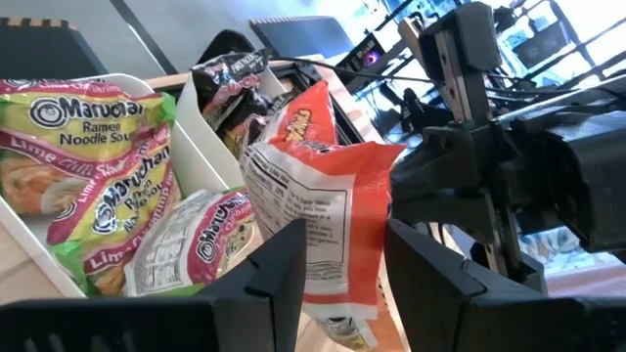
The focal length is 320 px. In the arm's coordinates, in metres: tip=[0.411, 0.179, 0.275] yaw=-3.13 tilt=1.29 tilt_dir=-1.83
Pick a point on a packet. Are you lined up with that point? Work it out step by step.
Packet: pixel (323, 204)
Where the gripper would land if lowered straight down: (345, 234)
Offset right in the picture ≈ -0.013 m
Offset up in the picture ≈ 0.004 m
Picture right, in the arm's axes = (cos(yaw), sin(yaw)) = (cos(-3.13), sin(-3.13)) = (-1.000, -0.012)
Picture up, in the arm's axes = (-sin(yaw), cos(yaw)) = (0.012, -1.000)
Move = offset right × picture right + offset up × picture up = -0.013 × (-1.000, -0.012) + 0.004 × (0.012, -1.000) = (0.013, -0.004) m
Goal = tip + move = (0.411, 0.179) + (0.013, -0.004) = (0.424, 0.175) m
Distance to move = √(0.013² + (-0.004)²) = 0.014 m
Lined up (within 0.02 m)? 0.014 < 0.02, so yes
